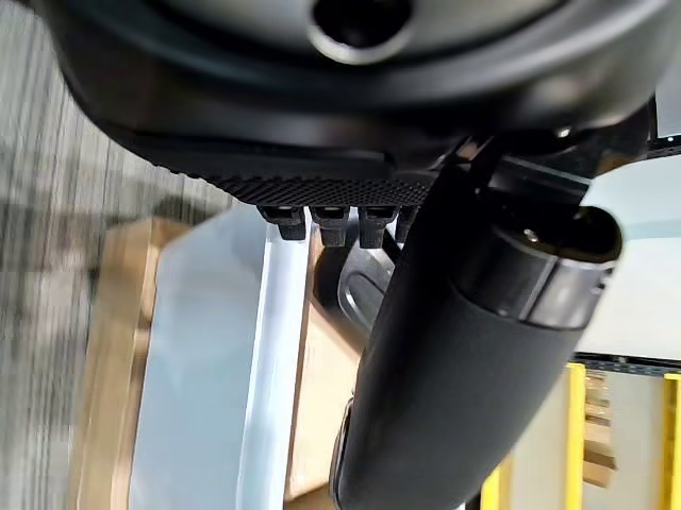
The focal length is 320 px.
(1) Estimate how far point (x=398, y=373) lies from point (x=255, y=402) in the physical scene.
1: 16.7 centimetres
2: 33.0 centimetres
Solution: 1
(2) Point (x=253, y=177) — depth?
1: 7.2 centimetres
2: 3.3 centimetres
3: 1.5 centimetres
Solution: 1
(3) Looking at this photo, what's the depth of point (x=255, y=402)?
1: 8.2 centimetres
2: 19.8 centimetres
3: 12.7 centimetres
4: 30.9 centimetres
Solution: 2
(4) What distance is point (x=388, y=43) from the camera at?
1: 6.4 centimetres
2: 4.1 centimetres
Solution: 2
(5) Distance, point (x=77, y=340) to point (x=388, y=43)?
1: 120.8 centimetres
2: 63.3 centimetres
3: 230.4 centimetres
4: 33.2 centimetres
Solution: 2
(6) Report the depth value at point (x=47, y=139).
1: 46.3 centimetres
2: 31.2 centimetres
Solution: 1
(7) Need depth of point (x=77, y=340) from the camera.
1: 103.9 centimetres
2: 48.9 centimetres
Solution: 2
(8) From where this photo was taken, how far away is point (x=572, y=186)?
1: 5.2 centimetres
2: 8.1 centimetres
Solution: 1
